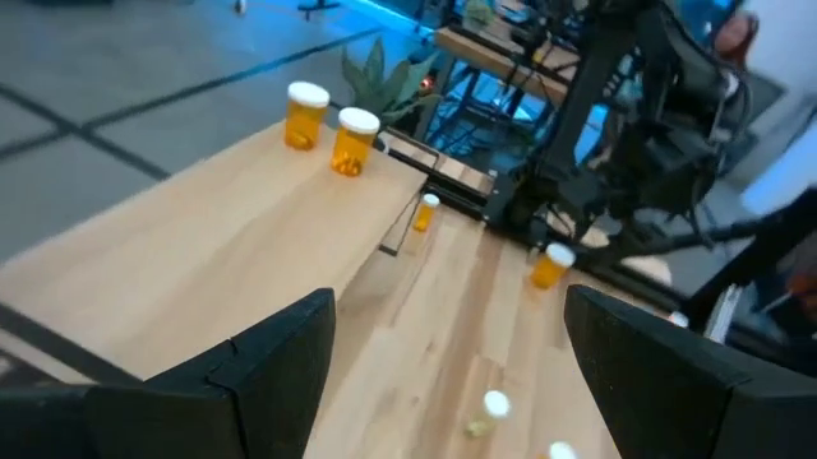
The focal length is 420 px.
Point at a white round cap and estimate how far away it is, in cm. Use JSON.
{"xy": [304, 93], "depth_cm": 45.6}
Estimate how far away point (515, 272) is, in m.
0.70
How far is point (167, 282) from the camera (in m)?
0.30
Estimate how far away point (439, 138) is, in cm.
282.5
